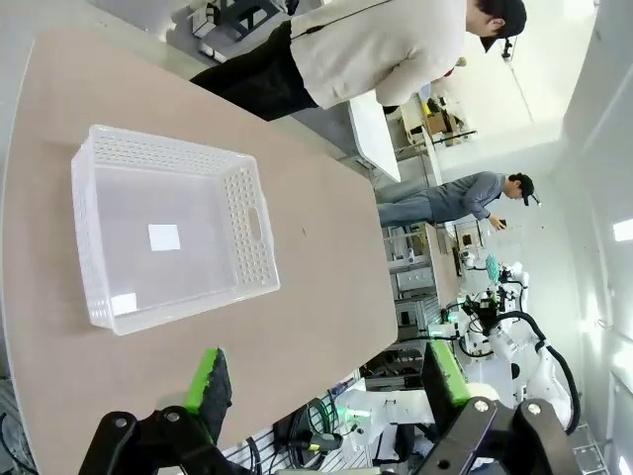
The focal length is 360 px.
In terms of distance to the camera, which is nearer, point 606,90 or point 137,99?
point 137,99

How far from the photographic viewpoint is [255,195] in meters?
0.539

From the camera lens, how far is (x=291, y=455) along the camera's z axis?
77.6cm

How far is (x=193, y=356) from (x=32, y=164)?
31.9 cm

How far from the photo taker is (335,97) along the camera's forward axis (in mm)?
1016

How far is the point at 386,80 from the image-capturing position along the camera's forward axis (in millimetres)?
953

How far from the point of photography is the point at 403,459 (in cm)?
215.8

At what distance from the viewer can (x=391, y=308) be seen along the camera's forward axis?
1.180m

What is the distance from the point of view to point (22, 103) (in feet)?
0.925

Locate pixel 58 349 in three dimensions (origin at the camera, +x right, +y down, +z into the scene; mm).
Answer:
(-265, 111, 291)

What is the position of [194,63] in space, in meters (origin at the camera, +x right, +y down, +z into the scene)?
(-0.676, -0.992, 1.746)

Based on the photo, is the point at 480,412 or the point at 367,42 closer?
the point at 480,412

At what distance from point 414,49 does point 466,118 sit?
3.612m

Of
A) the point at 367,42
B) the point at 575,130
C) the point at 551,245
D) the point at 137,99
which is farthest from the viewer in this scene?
the point at 551,245

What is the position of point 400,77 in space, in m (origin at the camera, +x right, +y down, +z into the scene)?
(0.238, -0.466, 0.924)

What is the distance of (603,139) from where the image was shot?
2377 mm

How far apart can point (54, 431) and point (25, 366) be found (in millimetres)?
74

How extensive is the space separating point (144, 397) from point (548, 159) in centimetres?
460.4

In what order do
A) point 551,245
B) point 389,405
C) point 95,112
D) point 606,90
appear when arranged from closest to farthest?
1. point 95,112
2. point 389,405
3. point 606,90
4. point 551,245

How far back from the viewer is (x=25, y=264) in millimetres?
276

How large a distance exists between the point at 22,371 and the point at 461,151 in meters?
4.481

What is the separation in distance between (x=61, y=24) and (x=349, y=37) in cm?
123.3

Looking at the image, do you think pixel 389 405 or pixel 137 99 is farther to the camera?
pixel 389 405
